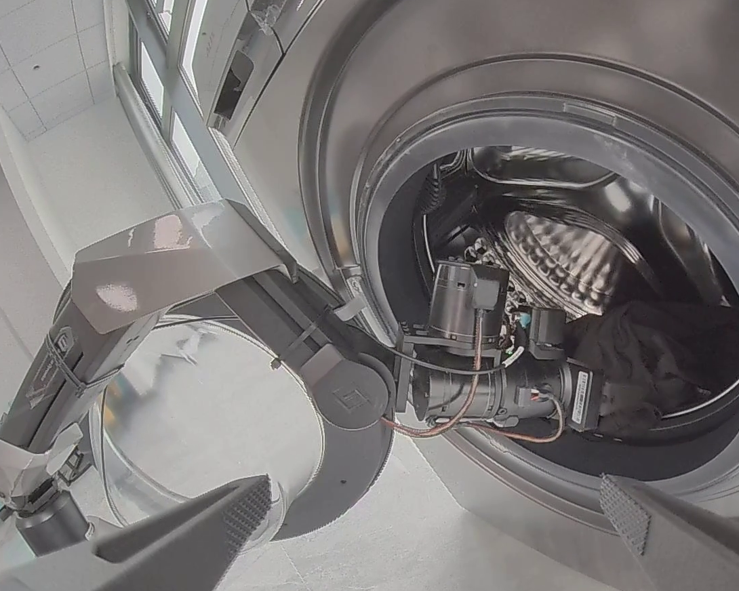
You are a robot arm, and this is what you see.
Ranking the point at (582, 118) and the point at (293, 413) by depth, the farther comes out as the point at (293, 413).
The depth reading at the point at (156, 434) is 16in.
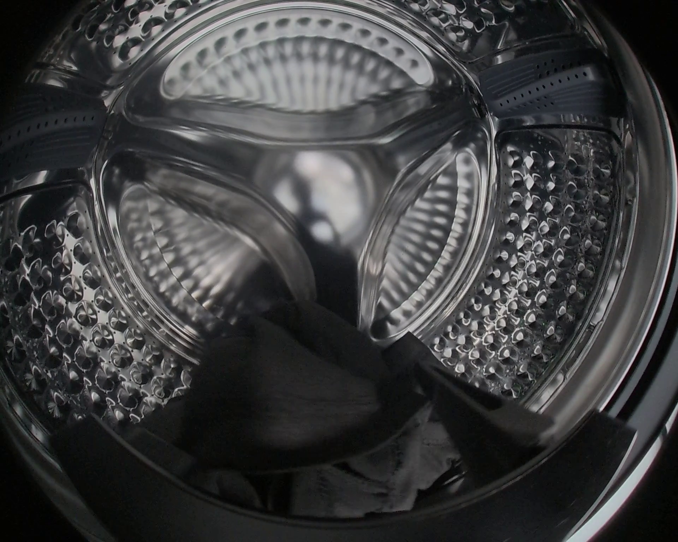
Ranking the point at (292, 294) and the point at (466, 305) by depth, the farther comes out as the point at (466, 305).
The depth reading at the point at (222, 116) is 4in.
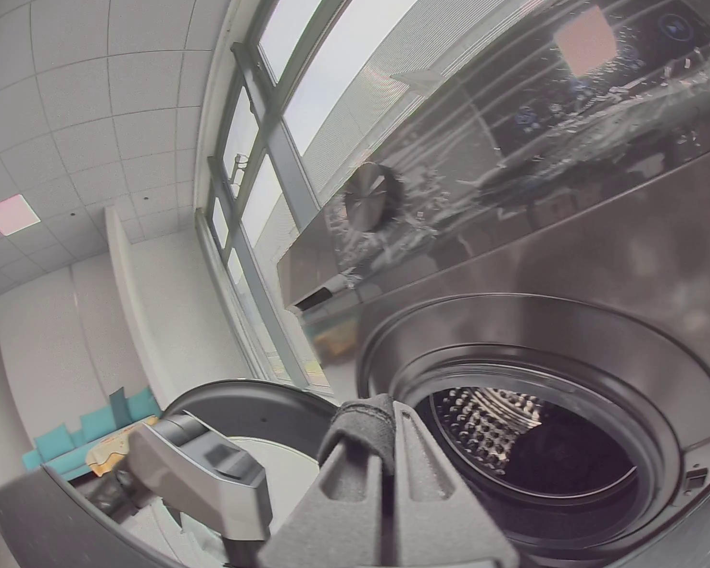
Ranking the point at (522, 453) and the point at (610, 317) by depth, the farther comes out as the point at (522, 453).
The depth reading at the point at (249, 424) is 13in.
